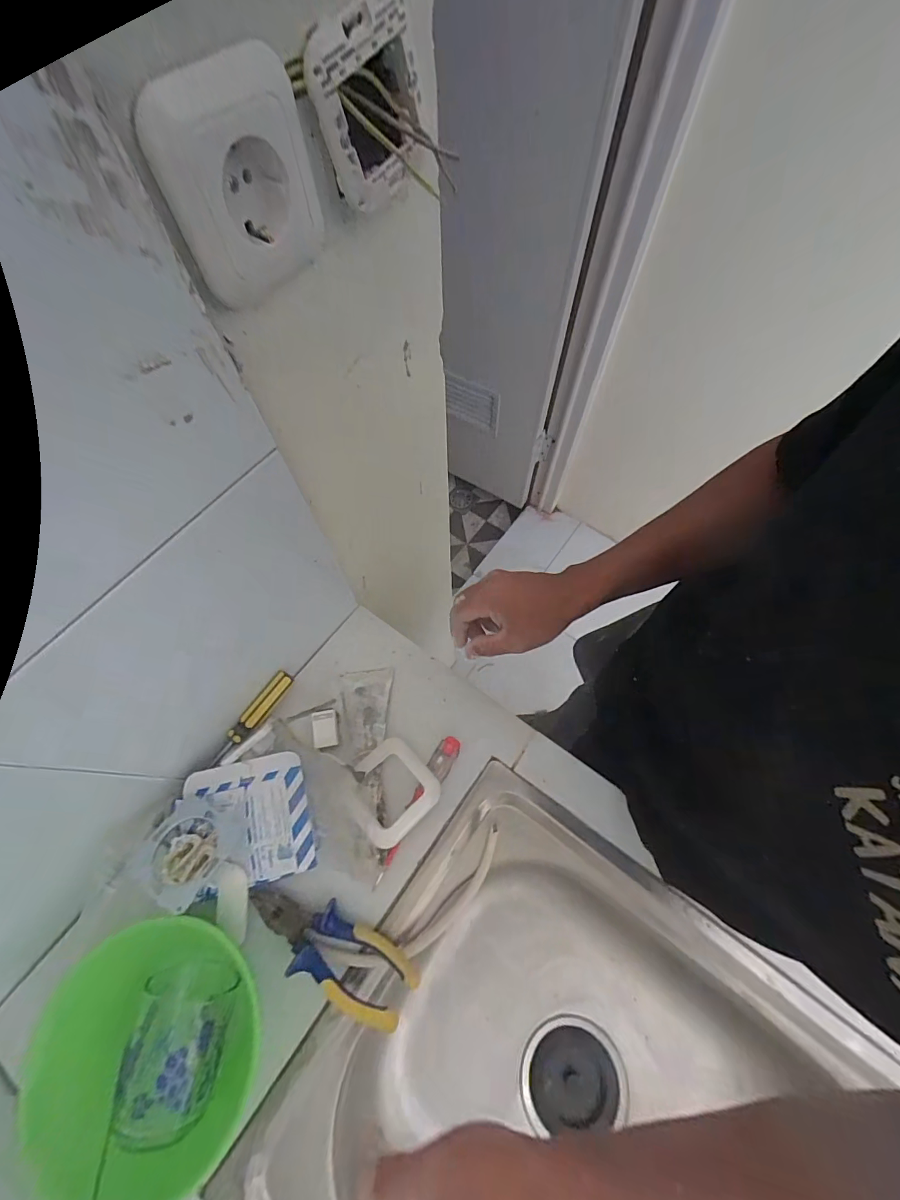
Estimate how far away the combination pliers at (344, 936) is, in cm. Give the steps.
Edges: (258, 886), (410, 987)
Actual size across the line of sight ~ 16.0 cm
Size in pixels = sqrt((410 - 258)**2 + (987 - 886)**2) = 182 px
Focal length ~ 440 px
Distance from the camera = focal length * actual size / size in pixels = 440 * 16.0 / 182 = 38.7 cm
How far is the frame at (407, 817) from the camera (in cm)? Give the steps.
Edges: (357, 824), (424, 763)
Actual size across the line of sight ~ 8.8 cm
Size in pixels = sqrt((424 - 357)**2 + (824 - 763)**2) = 91 px
Distance from the camera = focal length * actual size / size in pixels = 440 * 8.8 / 91 = 42.5 cm
